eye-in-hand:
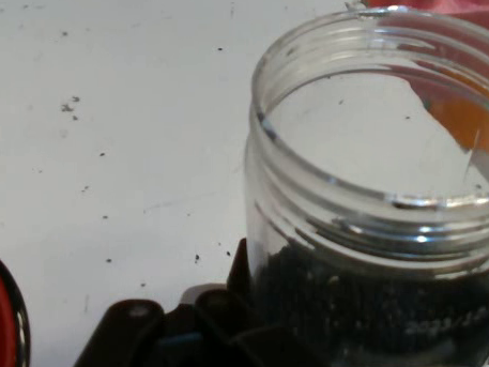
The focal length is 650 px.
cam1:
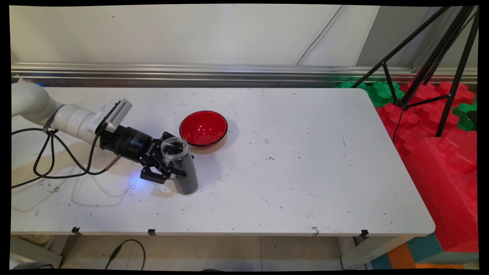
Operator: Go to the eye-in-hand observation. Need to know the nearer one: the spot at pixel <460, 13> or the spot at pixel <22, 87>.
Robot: spot at pixel <22, 87>
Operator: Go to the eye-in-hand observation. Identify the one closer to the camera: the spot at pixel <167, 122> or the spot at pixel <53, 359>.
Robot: spot at pixel <53, 359>
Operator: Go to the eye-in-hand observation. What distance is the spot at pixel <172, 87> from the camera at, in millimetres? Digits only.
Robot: 433
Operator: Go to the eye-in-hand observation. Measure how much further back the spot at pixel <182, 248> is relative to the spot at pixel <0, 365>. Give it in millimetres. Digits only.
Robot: 108
